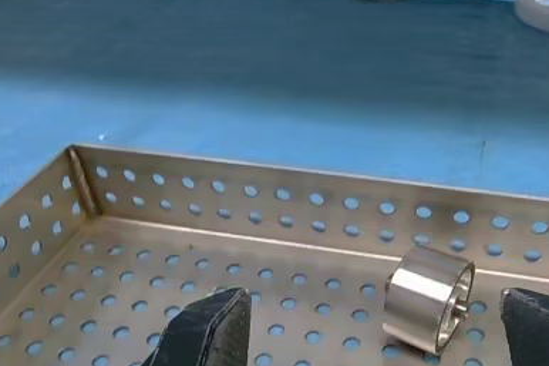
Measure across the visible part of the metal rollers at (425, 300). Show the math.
Actual span ≈ 3.3 cm
Edges: (407, 342), (445, 254)
Span in pixels = √((445 − 407)² + (342 − 254)²) = 96 px
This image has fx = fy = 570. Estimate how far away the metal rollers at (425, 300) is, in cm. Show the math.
Distance = focal length × actual span / span in pixels = 570 × 3.3 / 96 = 19.6 cm
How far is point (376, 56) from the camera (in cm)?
40.5
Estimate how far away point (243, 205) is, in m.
0.255
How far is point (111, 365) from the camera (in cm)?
20.9
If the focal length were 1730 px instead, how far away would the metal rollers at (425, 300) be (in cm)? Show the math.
Distance = focal length × actual span / span in pixels = 1730 × 3.3 / 96 = 59.5 cm
